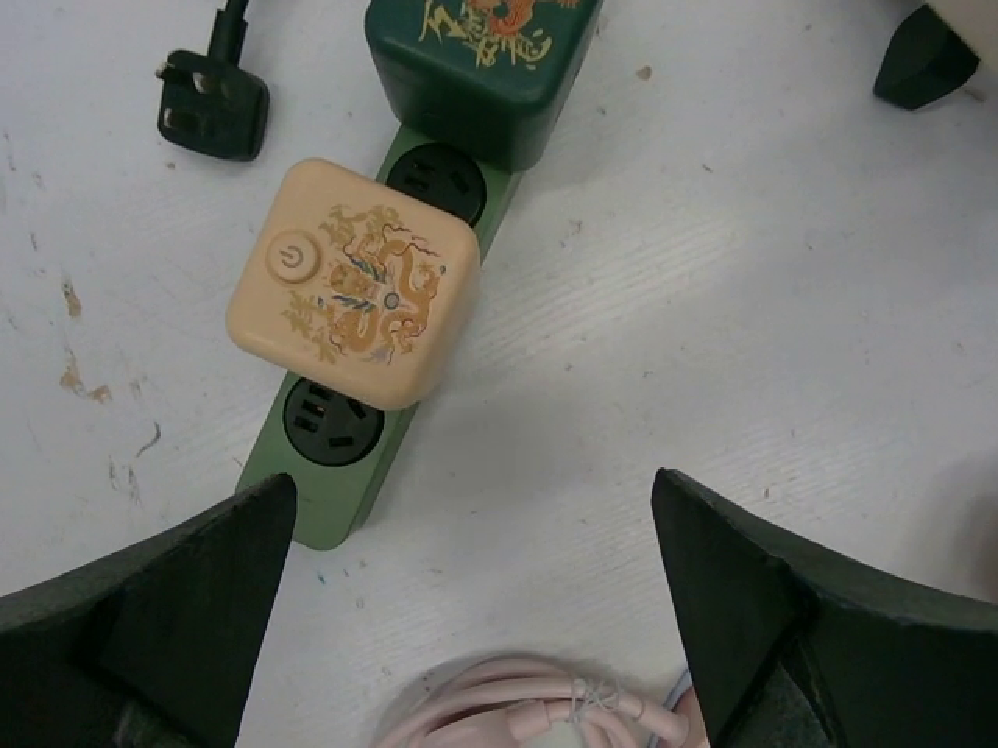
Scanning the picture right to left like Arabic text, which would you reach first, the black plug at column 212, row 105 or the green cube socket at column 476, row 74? the green cube socket
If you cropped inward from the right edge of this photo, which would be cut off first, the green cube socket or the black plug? the green cube socket
